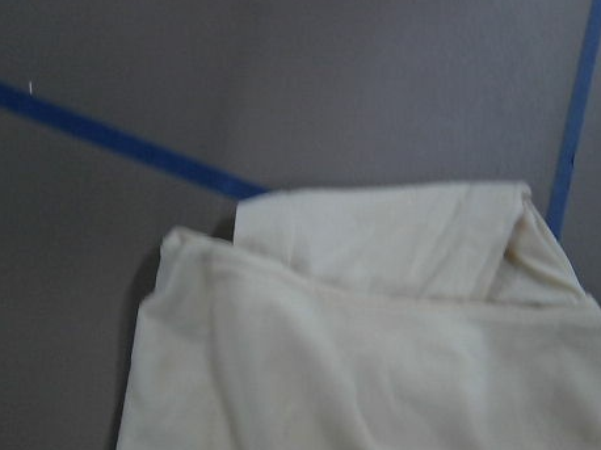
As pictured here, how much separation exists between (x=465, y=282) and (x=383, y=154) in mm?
75

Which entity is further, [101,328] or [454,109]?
[454,109]

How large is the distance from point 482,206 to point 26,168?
209 millimetres

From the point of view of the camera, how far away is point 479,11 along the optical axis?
0.33 metres

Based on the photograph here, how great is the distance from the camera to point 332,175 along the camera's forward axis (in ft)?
0.97

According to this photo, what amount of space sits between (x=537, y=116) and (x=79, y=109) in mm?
233

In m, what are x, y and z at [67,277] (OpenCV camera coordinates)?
(-0.099, 0.023, 0.262)

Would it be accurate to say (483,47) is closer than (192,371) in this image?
No

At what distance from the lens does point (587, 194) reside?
1.072 feet

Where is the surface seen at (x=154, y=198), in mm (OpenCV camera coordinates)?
(-65, -12, 276)

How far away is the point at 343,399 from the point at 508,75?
195 millimetres

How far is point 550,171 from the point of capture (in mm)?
325

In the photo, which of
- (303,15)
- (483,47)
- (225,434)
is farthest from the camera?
(483,47)

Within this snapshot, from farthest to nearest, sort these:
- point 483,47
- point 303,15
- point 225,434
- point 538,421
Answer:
point 483,47 > point 303,15 > point 538,421 > point 225,434

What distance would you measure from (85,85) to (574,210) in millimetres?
252

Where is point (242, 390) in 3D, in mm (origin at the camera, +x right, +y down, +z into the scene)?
(-24, 69, 251)

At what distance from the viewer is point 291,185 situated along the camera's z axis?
0.29 m

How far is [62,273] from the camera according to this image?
262 mm

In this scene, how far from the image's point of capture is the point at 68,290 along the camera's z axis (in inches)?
10.28

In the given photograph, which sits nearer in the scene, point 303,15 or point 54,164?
point 54,164

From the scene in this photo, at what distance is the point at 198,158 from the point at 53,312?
92mm

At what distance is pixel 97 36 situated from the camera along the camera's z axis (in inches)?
11.16

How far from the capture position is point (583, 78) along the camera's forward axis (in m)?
0.34
